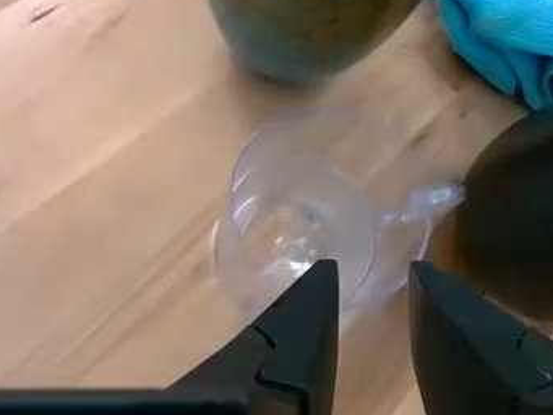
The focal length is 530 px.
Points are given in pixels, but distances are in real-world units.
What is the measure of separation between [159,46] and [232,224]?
0.331 feet

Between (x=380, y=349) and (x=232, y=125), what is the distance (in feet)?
0.443

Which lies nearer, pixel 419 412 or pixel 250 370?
pixel 250 370

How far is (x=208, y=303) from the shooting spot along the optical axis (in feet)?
0.807

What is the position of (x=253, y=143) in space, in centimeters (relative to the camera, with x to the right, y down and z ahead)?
(-1.1, -3.3, 27.3)

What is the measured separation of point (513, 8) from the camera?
0.286 metres

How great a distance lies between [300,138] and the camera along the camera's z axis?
27.9 centimetres

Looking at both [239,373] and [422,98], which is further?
[422,98]

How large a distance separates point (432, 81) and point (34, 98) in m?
0.214

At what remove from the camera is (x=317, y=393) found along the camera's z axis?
68 millimetres

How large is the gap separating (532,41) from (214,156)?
7.54 inches

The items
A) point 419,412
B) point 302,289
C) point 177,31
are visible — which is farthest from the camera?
point 177,31

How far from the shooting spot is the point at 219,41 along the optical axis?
285 millimetres

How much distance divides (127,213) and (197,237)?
3.3 centimetres

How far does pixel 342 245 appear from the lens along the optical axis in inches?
10.54

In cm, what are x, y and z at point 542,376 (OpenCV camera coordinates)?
(3.1, 2.0, 5.9)

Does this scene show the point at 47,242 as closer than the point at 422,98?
Yes

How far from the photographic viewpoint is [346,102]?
0.292 metres

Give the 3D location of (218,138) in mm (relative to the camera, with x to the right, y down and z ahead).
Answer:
(-29, -35, 269)

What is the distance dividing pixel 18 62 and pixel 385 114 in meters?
0.187

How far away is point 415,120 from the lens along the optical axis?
29.8cm

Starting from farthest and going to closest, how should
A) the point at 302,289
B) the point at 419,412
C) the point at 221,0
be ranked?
the point at 419,412
the point at 221,0
the point at 302,289

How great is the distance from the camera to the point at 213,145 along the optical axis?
0.877 feet
